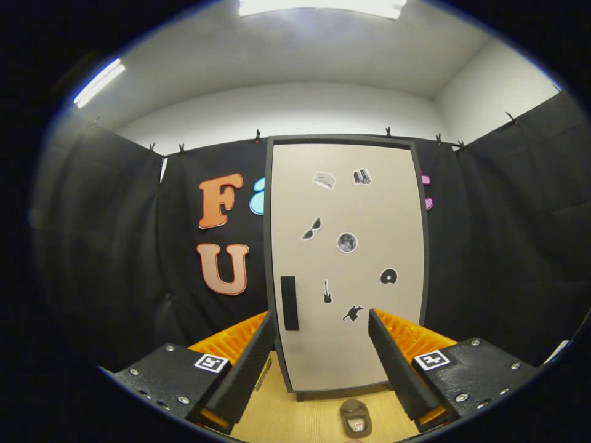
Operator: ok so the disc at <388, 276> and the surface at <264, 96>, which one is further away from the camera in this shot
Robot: That's the surface at <264, 96>.
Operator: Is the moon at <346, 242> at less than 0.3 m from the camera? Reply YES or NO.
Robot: NO
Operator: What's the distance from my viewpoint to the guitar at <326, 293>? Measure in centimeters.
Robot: Looks like 39.2 cm.
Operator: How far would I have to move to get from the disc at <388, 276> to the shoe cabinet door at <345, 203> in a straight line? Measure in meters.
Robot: They're about 0.205 m apart.
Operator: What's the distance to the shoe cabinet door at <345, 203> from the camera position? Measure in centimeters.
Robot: Close to 41.3 cm.
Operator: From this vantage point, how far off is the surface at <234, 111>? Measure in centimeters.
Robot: About 158.0 cm from the camera.
